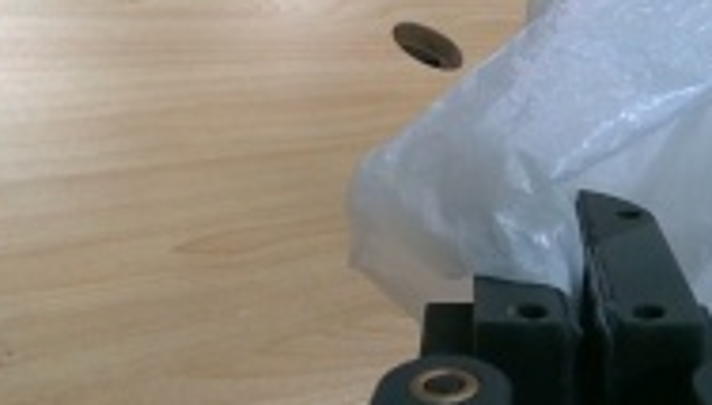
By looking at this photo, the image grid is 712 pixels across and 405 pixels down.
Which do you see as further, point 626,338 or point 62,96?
point 62,96

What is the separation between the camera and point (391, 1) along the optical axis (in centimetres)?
56.5

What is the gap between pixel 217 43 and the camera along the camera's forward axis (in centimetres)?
45.7

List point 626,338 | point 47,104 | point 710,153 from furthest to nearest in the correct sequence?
1. point 47,104
2. point 710,153
3. point 626,338

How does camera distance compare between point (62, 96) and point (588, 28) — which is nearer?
point (588, 28)

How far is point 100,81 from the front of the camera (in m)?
0.401

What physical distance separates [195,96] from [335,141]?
68mm

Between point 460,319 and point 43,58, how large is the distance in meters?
0.342

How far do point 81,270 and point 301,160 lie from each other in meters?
0.125

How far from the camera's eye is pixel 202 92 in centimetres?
42.0

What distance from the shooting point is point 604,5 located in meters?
0.142

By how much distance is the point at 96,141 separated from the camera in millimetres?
369

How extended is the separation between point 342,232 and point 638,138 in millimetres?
259

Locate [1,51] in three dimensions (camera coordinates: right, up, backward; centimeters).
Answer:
(-14.8, 6.3, -39.2)

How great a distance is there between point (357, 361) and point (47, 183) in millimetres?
137

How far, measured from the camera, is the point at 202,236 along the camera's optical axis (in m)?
0.348

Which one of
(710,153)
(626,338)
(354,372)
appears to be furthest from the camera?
(354,372)

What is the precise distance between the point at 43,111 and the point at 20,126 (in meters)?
0.014

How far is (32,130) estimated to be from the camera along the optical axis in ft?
1.186

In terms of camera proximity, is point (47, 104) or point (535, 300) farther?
point (47, 104)

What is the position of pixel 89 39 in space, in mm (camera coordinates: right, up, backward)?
(-120, 74, -420)

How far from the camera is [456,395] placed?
72 mm

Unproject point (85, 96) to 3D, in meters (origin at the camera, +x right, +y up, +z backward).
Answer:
(-0.114, 0.044, -0.388)
